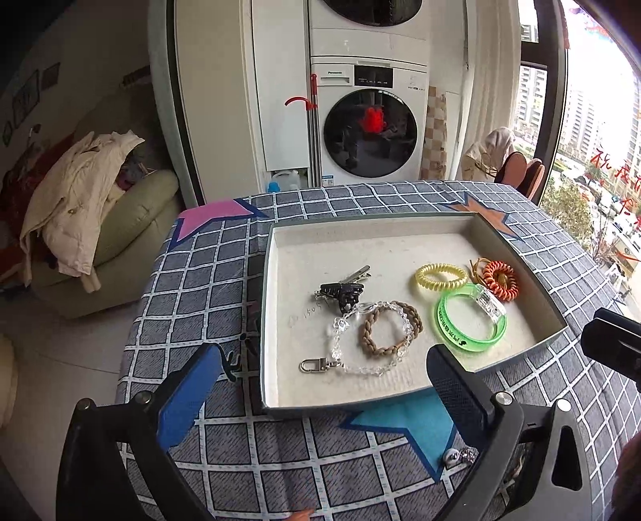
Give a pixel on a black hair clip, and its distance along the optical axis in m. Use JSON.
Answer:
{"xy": [341, 291], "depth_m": 0.227}

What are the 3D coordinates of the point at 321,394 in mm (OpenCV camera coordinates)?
(-1, 92, 174)

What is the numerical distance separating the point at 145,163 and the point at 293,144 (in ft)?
2.46

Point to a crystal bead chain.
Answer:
[341,353]

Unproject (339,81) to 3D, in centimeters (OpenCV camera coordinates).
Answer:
(7.7, -90.5, 90.1)

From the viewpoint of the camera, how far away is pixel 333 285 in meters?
0.23

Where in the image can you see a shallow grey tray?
(557, 321)

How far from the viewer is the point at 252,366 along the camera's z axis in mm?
192

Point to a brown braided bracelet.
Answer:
(377, 345)

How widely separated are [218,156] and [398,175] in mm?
948

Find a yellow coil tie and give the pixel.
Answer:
[441, 277]

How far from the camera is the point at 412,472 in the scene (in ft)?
0.41

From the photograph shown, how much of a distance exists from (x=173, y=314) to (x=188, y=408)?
0.672 feet

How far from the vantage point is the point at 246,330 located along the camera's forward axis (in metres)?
0.22

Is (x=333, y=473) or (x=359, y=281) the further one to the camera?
(x=359, y=281)

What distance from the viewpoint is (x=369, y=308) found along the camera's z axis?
0.730 ft

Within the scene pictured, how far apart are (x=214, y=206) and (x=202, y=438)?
1.223 ft

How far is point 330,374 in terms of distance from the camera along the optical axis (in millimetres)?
186

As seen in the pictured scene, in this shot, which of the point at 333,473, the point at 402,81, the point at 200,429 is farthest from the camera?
the point at 402,81

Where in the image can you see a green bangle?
(469, 341)

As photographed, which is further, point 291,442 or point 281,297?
point 281,297

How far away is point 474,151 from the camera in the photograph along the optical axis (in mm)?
856

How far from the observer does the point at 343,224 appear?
29.6 centimetres
